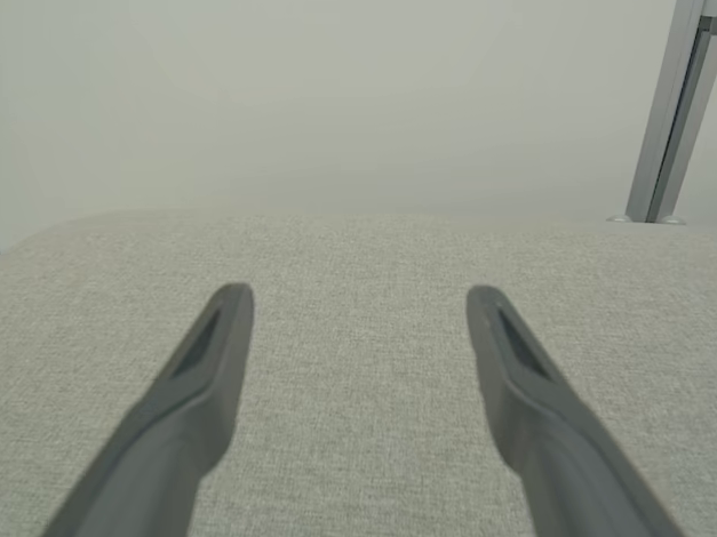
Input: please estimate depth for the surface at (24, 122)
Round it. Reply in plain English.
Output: In this image, the depth of the surface at (24, 122) is roughly 82 centimetres.
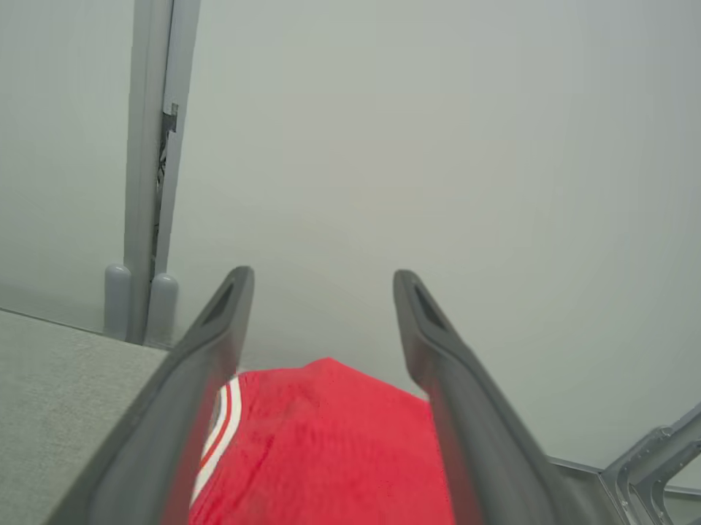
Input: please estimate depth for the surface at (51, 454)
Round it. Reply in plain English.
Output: In this image, the depth of the surface at (51, 454) is roughly 19 centimetres.
